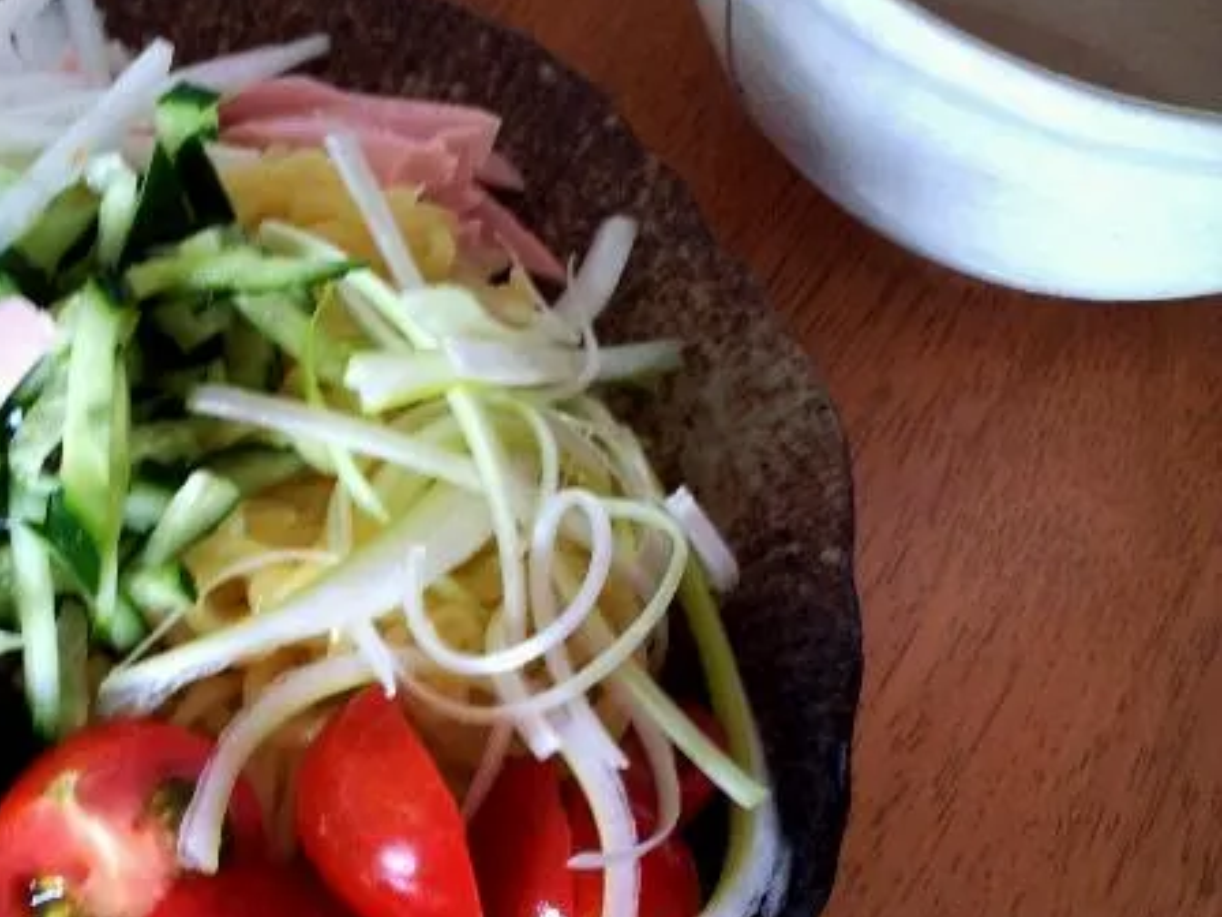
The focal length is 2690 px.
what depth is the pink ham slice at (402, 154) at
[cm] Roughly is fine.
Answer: 33 cm
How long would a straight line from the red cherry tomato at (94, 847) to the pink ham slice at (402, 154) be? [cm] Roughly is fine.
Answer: 10 cm
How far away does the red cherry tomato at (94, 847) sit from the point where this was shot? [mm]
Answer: 286 mm
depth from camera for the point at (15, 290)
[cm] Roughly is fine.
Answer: 31 cm
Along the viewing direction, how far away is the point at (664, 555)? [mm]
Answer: 314 mm
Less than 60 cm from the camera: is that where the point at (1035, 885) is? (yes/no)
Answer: Yes
